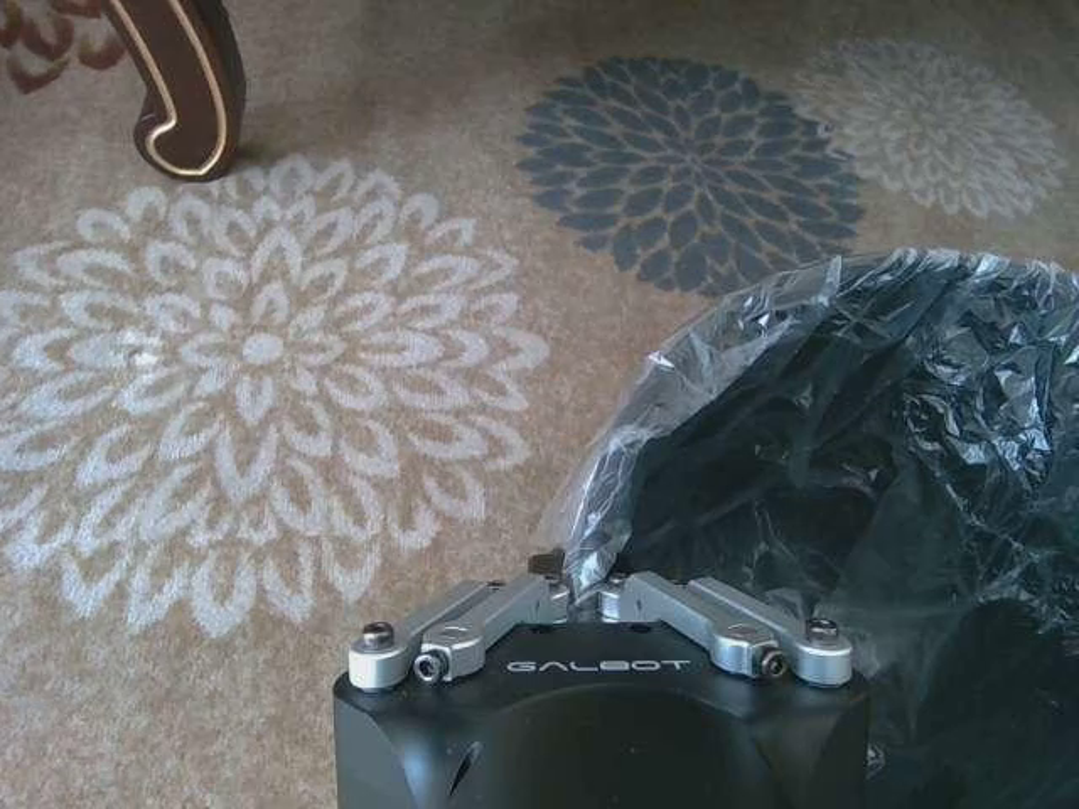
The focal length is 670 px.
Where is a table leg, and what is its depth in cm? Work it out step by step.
Pixel: (179, 93)
Opposite edges: (147, 92), (244, 69)
Size in the image = sqrt((244 - 147)^2 + (92 - 69)^2) = 100 px
Physical size ≈ 7.8 cm
Distance from the camera = focal length * physical size / size in the image = 670 * 7.8 / 100 = 52.3 cm
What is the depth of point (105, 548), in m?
0.439
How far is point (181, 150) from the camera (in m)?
0.581
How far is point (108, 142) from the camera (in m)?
0.616
